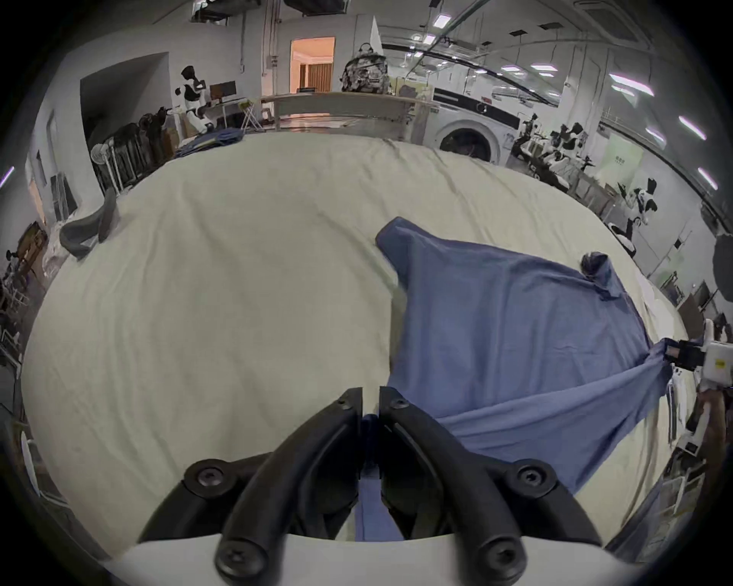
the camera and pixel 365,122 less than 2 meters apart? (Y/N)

Y

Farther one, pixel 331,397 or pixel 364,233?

pixel 364,233

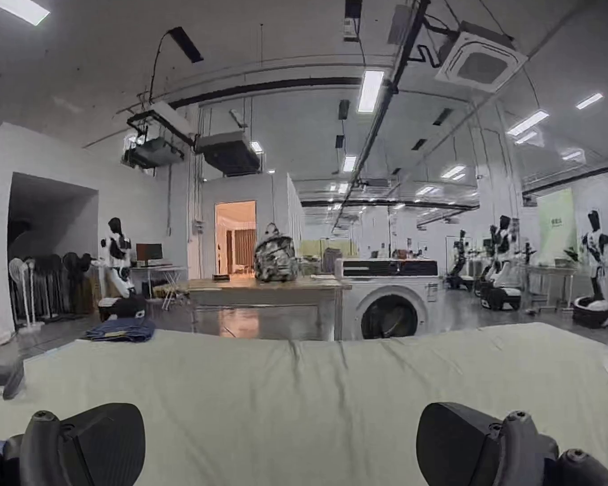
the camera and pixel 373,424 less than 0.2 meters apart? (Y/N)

N

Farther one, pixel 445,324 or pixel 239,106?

pixel 239,106

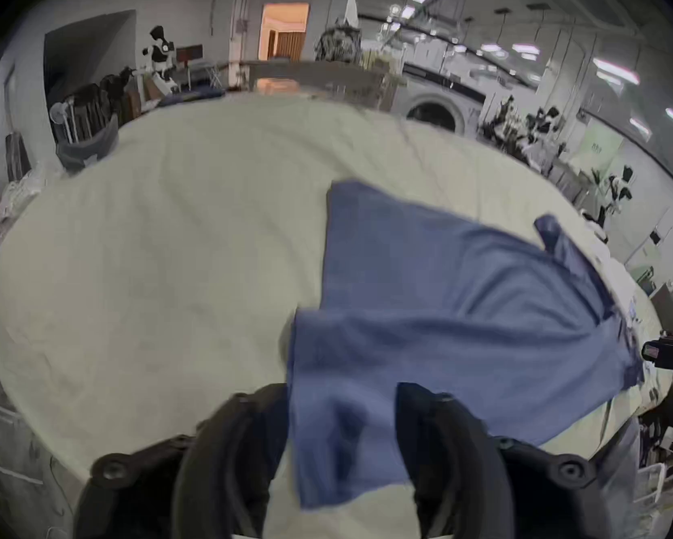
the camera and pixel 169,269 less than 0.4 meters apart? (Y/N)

Y

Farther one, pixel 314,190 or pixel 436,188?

pixel 436,188

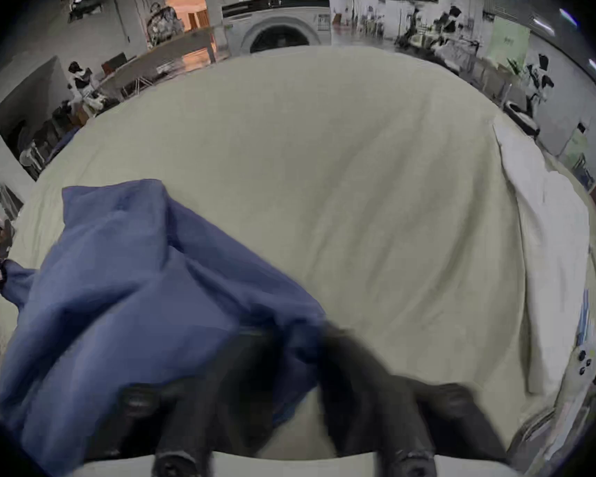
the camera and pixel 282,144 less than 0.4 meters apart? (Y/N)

Y

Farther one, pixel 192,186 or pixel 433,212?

pixel 192,186

